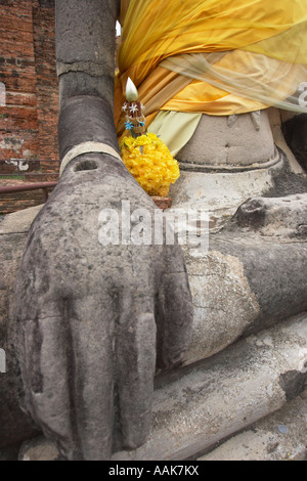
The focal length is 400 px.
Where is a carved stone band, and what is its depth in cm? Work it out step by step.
Position in the image: (87, 150)
Endpoints: (62, 159), (114, 148)
Apparent span = √((114 − 62)² + (159 − 148)²) = 53 px
True span ≈ 16.0 cm
Distance = focal length × true span ÷ apparent span = 400 × 16.0 ÷ 53 = 120.8 cm
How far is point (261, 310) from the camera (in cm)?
125.5
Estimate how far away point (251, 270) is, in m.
1.261
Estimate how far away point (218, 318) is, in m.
1.169
